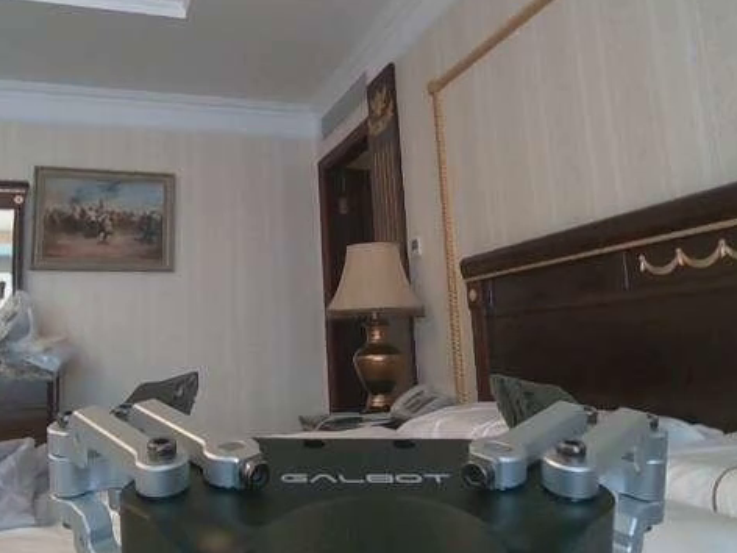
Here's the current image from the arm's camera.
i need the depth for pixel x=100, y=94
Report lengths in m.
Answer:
3.56 meters.
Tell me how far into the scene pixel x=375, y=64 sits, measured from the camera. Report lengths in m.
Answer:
3.21 meters.
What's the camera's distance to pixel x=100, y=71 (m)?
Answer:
3.33 meters.
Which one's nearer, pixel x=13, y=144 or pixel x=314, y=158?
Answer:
Pixel x=13, y=144.
